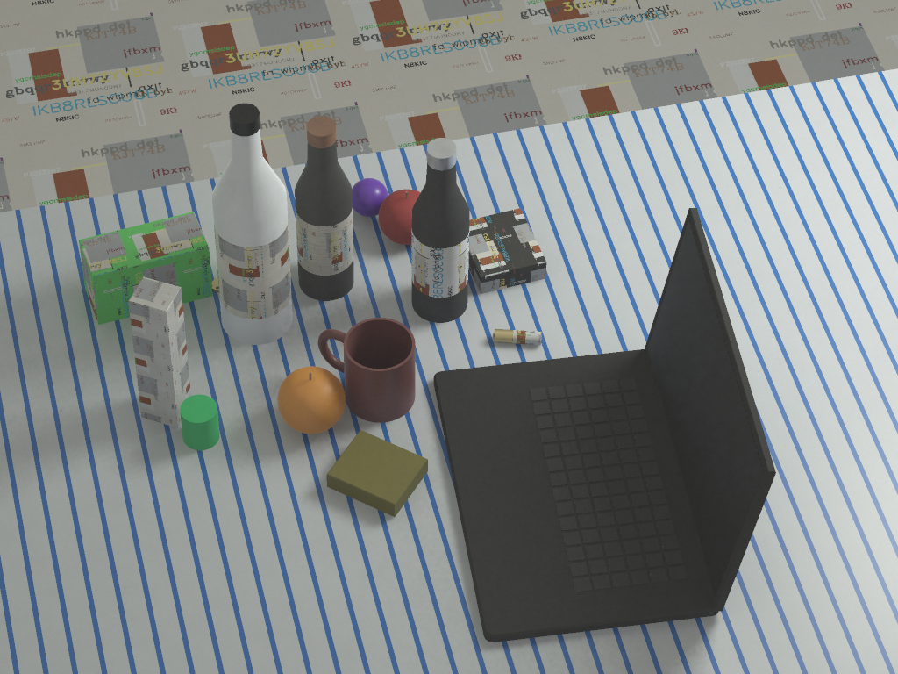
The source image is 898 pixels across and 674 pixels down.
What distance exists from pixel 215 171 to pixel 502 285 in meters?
1.161

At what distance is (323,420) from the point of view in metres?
2.770

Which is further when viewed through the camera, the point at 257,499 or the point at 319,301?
the point at 319,301

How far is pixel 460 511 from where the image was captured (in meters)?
2.728

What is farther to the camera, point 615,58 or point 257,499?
point 615,58

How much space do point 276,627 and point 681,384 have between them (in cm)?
47.6

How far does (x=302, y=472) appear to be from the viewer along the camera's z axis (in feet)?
9.097

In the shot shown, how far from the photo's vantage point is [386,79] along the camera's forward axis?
4148mm

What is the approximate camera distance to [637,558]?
268.8 centimetres

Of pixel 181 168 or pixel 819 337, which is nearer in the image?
pixel 819 337

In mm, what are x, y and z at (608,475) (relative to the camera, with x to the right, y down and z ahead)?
(161, 140, 2758)

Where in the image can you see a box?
(377, 473)

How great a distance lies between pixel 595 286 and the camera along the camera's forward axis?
9.674 feet

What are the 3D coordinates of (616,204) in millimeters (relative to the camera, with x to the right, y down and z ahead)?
(186, -148, 3032)

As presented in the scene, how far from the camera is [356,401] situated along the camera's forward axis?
2.806 m

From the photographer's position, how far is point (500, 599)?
265.5 cm

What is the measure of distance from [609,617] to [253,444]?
421 mm

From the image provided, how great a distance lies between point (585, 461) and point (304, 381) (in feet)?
0.973
